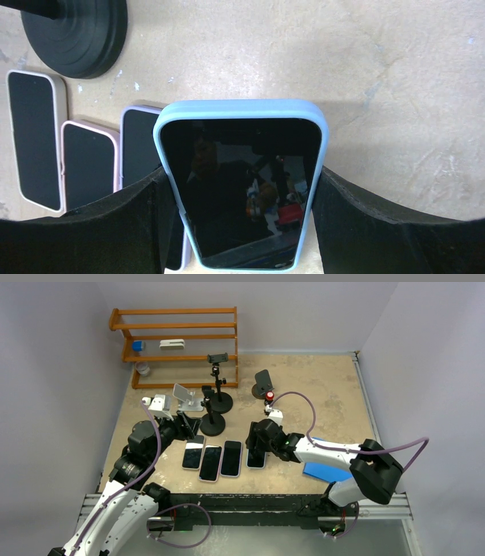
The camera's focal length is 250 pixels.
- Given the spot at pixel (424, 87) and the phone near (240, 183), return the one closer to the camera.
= phone near (240, 183)
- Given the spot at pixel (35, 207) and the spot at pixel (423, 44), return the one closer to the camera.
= spot at pixel (423, 44)
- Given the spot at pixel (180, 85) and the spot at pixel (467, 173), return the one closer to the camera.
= spot at pixel (467, 173)
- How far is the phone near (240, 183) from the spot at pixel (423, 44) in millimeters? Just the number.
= 134
